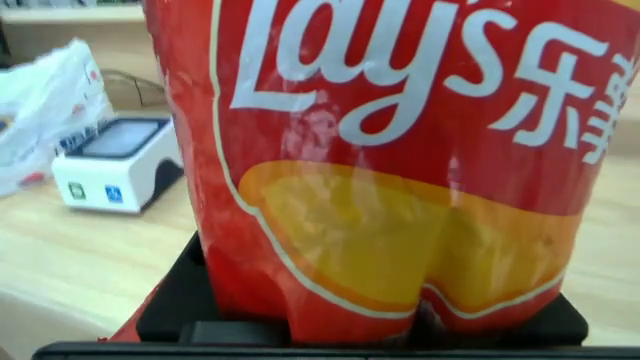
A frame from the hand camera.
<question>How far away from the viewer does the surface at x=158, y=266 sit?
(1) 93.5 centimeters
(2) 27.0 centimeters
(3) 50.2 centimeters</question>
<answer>2</answer>
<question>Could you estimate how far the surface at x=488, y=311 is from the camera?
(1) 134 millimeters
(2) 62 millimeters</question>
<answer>2</answer>
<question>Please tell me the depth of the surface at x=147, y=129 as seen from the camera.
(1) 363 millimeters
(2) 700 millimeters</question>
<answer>1</answer>
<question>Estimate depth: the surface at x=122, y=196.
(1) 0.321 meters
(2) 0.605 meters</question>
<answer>1</answer>
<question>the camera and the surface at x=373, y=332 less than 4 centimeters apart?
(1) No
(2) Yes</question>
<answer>1</answer>
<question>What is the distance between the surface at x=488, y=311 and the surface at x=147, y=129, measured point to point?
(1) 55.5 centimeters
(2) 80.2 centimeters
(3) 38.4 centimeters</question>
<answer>3</answer>
